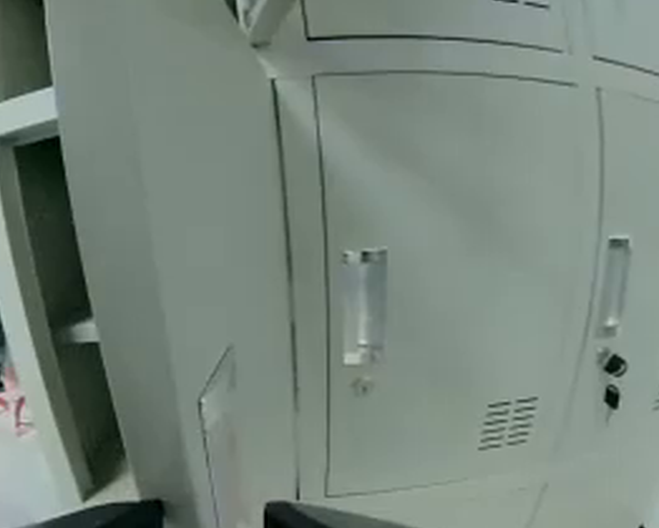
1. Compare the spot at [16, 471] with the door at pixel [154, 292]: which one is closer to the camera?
the door at pixel [154, 292]
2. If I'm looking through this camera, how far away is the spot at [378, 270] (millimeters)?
341 millimeters
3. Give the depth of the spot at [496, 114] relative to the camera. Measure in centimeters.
34.0 centimeters
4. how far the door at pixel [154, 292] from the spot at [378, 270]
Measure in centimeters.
27.0 centimeters
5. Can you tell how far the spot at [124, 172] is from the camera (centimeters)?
7.9 centimeters
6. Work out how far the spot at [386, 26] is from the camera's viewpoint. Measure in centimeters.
31.0 centimeters
